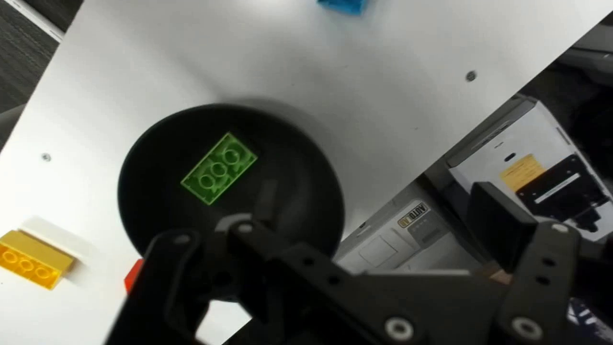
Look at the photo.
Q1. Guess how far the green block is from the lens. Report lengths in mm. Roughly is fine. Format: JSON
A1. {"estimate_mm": 293}

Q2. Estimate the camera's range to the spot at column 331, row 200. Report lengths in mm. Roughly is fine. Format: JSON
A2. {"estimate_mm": 276}

